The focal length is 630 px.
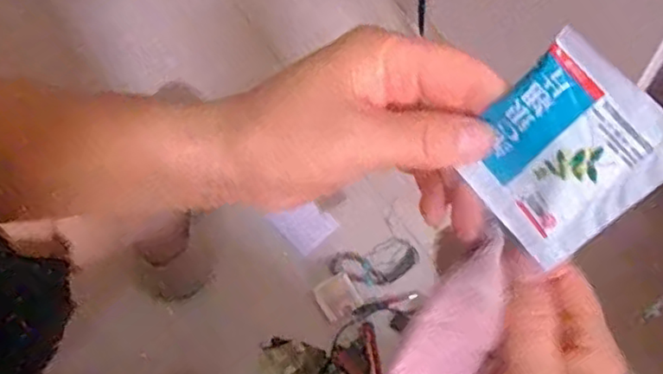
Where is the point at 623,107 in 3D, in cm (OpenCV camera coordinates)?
(10.6, -2.8, 22.0)

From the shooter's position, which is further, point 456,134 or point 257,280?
point 257,280

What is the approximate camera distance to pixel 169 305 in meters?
0.855

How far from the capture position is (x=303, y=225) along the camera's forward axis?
885mm

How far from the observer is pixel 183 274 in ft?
2.837

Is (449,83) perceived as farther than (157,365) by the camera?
No

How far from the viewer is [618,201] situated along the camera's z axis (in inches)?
8.81

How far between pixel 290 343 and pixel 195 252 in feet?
0.600

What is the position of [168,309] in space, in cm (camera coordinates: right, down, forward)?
(-21.6, 16.5, 85.3)

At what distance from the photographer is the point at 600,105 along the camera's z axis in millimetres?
223

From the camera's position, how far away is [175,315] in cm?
85.1

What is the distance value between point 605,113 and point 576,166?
2.2 cm

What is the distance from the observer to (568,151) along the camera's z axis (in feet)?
0.750

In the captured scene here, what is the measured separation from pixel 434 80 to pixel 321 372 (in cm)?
61.7

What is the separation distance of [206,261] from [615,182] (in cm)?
71.7

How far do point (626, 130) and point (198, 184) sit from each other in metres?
0.170

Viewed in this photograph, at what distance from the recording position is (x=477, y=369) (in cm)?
25.7

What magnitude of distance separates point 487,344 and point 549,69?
113 mm

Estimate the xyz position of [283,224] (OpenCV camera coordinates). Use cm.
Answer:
(-6.5, 5.4, 88.7)

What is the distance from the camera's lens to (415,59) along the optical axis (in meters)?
0.244

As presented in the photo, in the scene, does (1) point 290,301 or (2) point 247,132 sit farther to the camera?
(1) point 290,301
